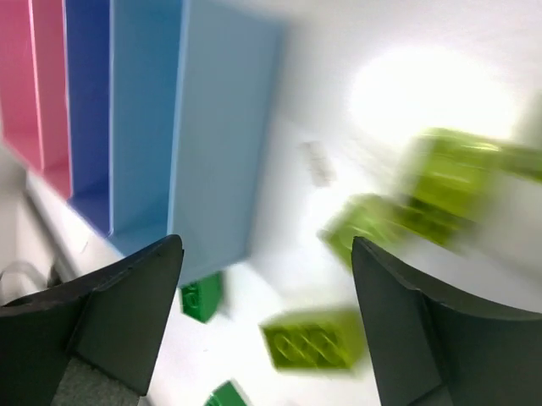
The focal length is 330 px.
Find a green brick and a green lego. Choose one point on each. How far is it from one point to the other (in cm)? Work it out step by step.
Green brick: at (309, 340), depth ~ 20.2 cm
Green lego: at (201, 295), depth ~ 27.0 cm
Difference across the image ~ 8.2 cm
Depth difference = 27.0 - 20.2 = 6.8 cm
Distance = sqrt(difference across the image**2 + depth difference**2) = sqrt(8.2**2 + 6.8**2) = 10.7 cm
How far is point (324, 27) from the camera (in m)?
0.190
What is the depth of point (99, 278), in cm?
9.2
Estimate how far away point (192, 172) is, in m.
0.192
